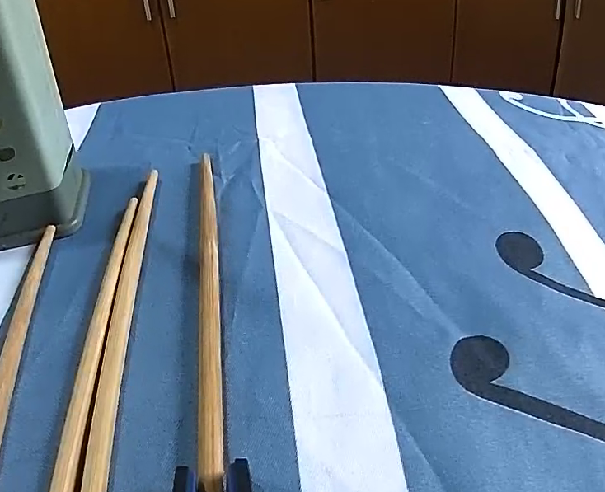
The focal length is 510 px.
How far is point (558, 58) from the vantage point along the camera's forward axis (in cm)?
142.7

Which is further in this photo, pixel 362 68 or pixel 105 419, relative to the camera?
pixel 362 68

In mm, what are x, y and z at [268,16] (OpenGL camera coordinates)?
(-65, 608, -1241)

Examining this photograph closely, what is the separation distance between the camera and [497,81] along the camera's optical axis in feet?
4.784

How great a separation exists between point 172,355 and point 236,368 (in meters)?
0.022

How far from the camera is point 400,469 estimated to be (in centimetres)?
12.5

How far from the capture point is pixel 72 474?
11.6 centimetres

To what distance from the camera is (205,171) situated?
0.241 meters

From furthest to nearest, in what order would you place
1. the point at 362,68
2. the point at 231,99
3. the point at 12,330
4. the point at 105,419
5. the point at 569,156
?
the point at 362,68, the point at 231,99, the point at 569,156, the point at 12,330, the point at 105,419

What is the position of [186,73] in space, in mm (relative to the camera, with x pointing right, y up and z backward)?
(-289, 474, -1296)

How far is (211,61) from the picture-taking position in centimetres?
129.0

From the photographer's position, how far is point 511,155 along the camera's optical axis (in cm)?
27.4

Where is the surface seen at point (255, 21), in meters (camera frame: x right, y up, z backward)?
(-0.097, 0.597, -1.246)

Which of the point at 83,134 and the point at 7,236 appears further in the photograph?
the point at 83,134

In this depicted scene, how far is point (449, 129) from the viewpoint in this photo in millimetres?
294

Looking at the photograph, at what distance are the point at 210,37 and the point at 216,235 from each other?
47.00 inches

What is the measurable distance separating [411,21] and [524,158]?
1.204 metres

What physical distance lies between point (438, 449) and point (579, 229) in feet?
0.485

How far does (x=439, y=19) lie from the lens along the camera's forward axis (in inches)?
51.72

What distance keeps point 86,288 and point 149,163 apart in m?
0.094

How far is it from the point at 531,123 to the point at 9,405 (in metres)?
0.337

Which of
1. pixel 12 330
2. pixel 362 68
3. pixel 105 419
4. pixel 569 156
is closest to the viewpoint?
pixel 105 419

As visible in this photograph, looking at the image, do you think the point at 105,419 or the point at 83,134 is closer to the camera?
the point at 105,419
